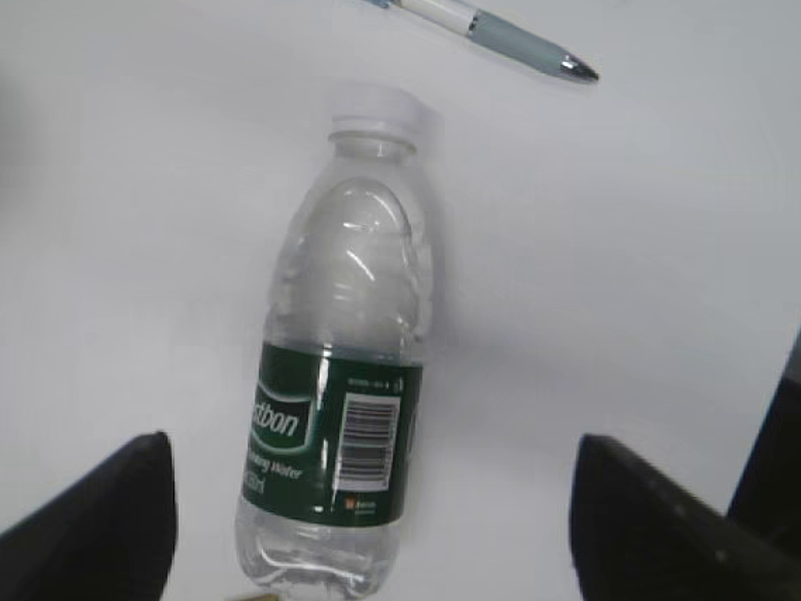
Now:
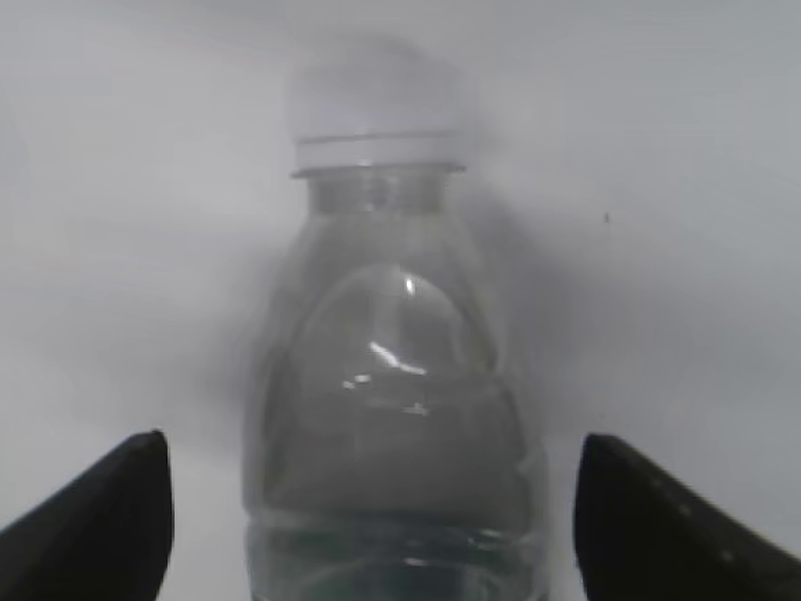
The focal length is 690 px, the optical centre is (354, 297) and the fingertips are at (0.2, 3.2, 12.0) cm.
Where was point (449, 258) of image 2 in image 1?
[399, 186]
